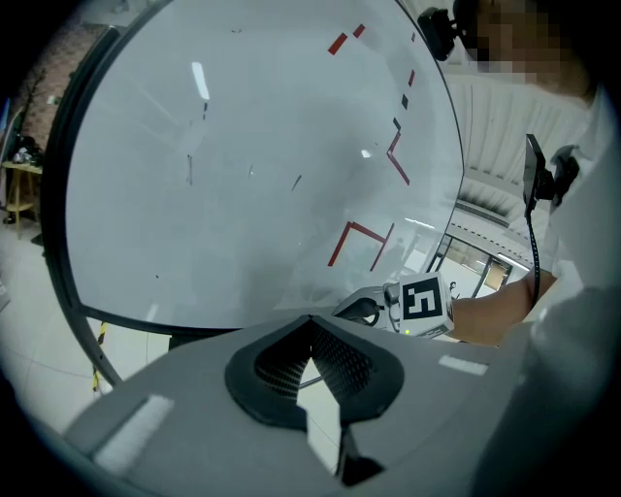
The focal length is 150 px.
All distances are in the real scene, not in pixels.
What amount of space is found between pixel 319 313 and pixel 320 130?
313 millimetres

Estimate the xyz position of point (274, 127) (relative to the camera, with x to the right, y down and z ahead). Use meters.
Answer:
(-0.038, -0.123, 0.125)

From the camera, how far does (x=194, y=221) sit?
12.2 cm

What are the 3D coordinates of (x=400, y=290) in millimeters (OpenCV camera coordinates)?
(130, 64, 188)

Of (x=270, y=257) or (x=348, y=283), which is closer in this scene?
(x=270, y=257)

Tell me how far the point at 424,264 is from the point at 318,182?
29.61 inches

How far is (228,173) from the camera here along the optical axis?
12.3cm

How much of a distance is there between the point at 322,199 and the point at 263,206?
79 mm

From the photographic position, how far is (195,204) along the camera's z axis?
0.12 metres

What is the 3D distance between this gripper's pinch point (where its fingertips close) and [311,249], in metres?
0.12

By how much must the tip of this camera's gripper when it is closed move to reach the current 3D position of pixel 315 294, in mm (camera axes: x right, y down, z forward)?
(2, 34, 149)

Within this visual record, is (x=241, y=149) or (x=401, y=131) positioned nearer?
(x=241, y=149)

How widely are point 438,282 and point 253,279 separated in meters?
0.24

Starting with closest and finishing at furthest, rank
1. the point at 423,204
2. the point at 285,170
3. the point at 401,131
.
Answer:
the point at 285,170, the point at 401,131, the point at 423,204

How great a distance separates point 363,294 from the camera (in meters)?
0.25

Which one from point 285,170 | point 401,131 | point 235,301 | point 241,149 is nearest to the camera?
point 241,149

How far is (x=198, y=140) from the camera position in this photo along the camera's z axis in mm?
96

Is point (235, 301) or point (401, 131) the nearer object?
point (235, 301)

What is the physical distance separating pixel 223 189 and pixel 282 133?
0.280 feet

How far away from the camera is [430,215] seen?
0.43 meters

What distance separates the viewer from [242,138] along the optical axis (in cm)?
11.5

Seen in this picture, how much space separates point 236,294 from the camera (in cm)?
17.7

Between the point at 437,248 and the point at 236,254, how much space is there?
984 millimetres

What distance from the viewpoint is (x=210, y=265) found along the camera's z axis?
5.75 inches

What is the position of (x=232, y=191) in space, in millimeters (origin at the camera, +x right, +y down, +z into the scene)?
(-78, -55, 132)

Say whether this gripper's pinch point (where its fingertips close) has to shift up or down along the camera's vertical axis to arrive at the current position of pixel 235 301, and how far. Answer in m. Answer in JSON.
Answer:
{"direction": "down", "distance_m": 0.021}

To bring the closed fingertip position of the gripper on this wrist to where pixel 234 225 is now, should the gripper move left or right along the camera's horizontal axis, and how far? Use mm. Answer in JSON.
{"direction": "left", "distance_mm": 89}
